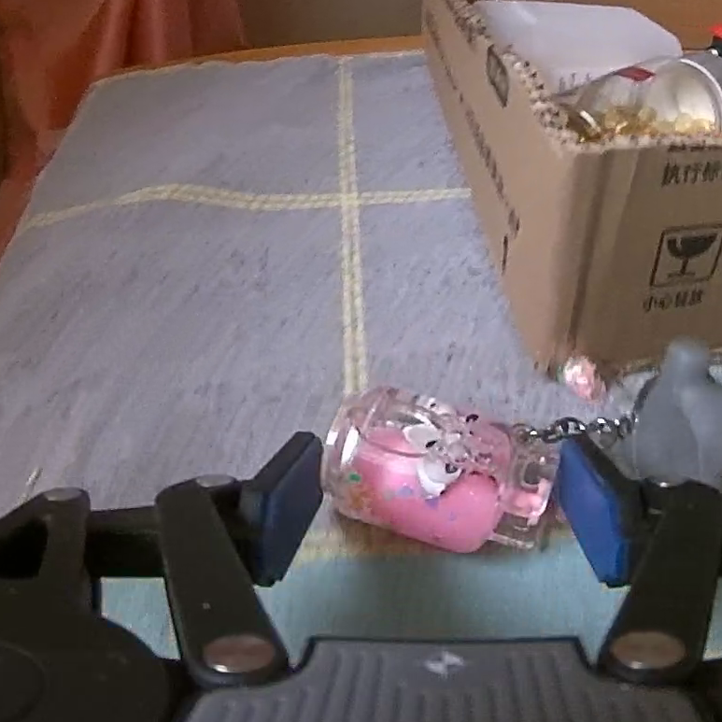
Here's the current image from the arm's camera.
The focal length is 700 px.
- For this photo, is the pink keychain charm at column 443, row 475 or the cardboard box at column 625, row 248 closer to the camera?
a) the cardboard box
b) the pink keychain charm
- b)
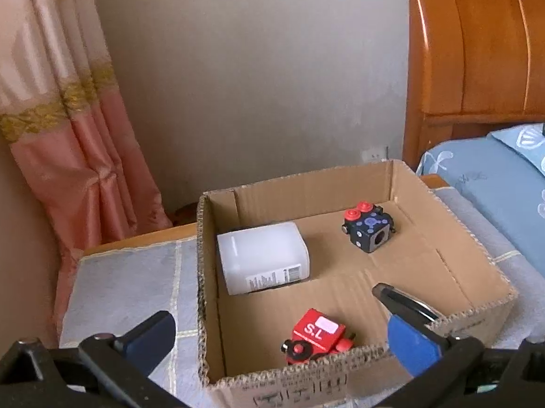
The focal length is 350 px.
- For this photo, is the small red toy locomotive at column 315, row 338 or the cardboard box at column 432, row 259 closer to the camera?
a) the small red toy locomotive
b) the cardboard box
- a)
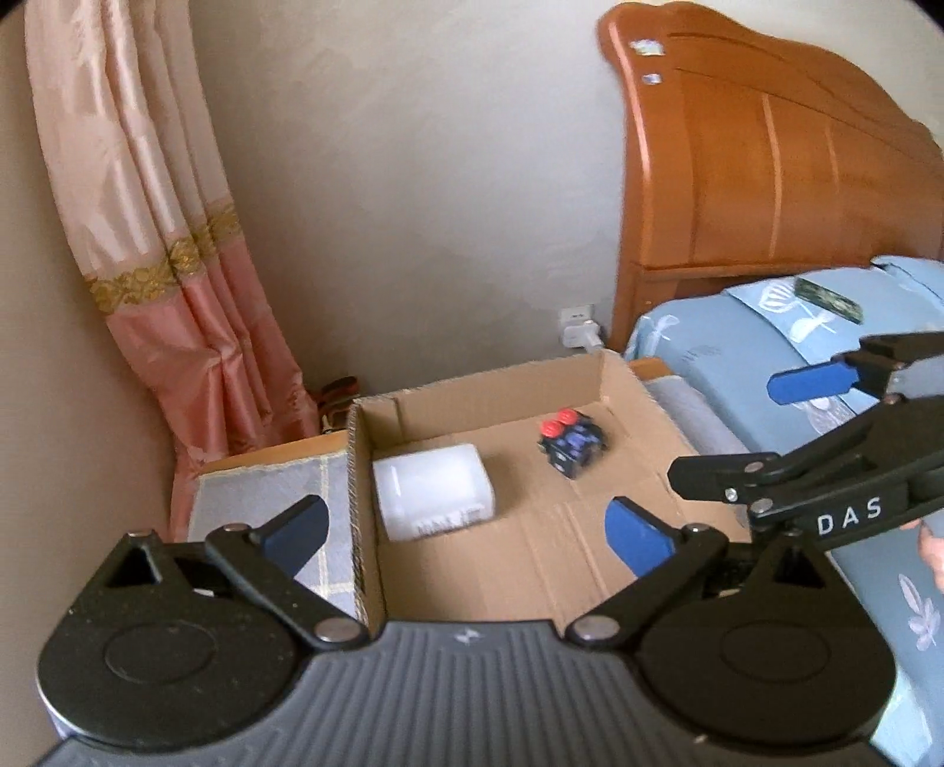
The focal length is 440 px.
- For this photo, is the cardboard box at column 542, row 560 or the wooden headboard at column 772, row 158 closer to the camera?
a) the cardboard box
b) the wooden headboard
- a)
